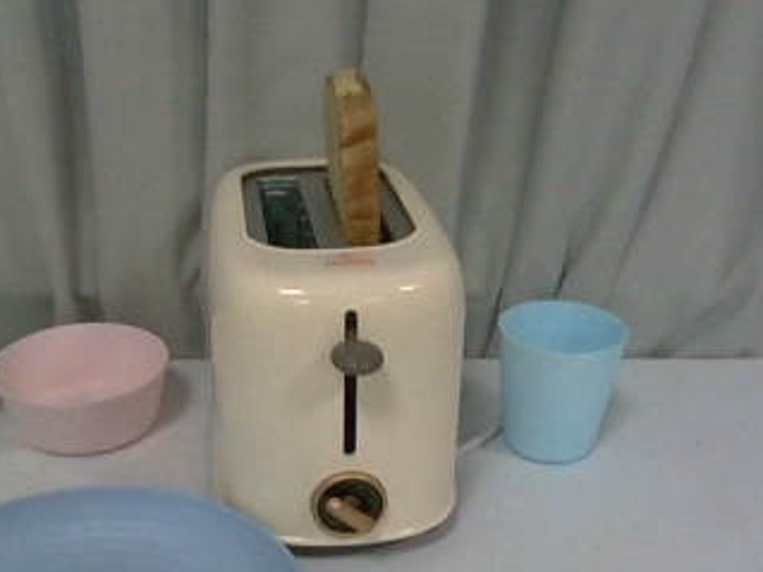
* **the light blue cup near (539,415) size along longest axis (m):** 0.104
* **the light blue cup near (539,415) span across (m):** 0.064
